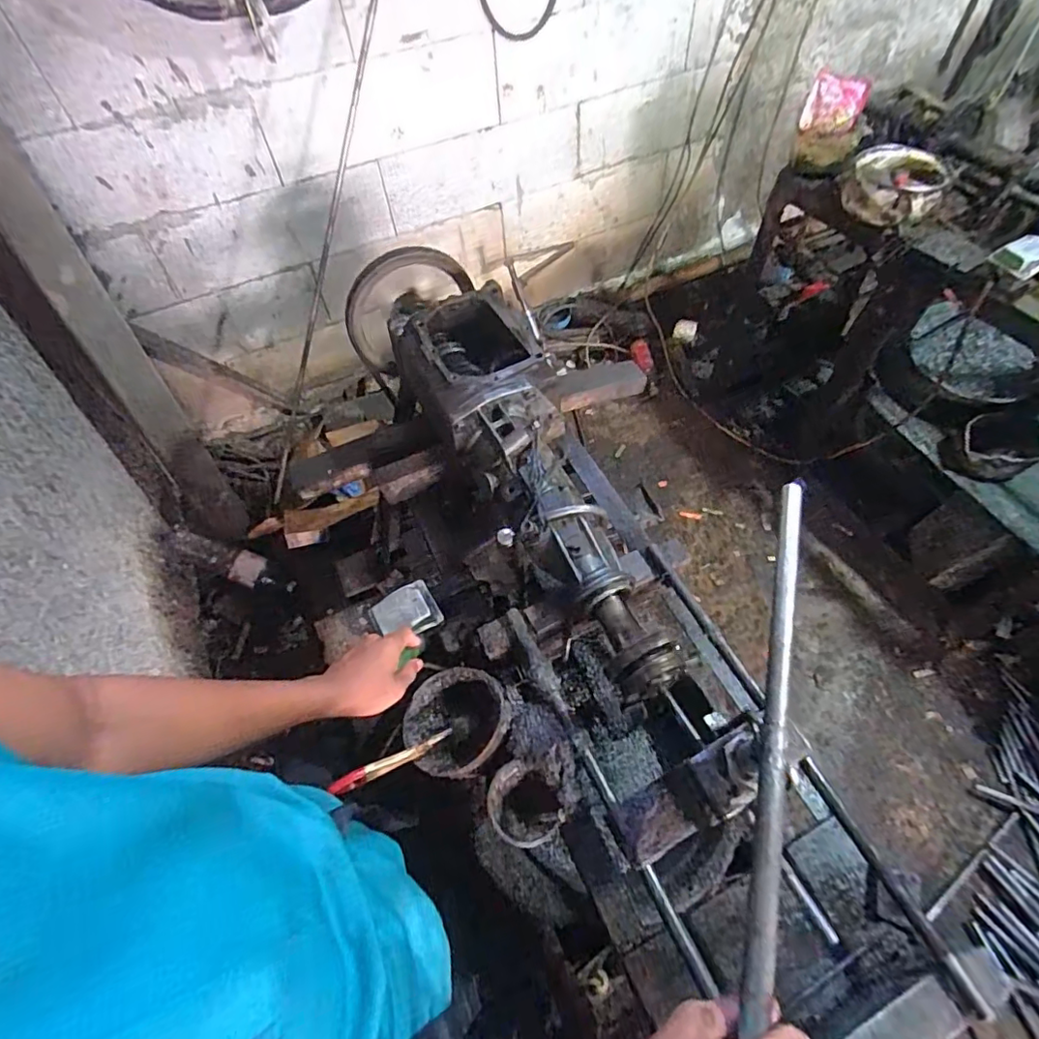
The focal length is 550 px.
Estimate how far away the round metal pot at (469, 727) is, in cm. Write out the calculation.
Opposite edges: (458, 666), (458, 780)
Physical size ≈ 13.8 cm
Size in pixels = 780 - 666 = 114 px
Distance from the camera = focal length * physical size / size in pixels = 550 * 13.8 / 114 = 66.6 cm
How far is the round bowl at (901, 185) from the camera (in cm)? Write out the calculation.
Opposite edges: (838, 184), (950, 184)
Physical size ≈ 22.7 cm
Size in pixels = 950 - 838 = 112 px
Distance from the camera = focal length * physical size / size in pixels = 550 * 22.7 / 112 = 111.5 cm
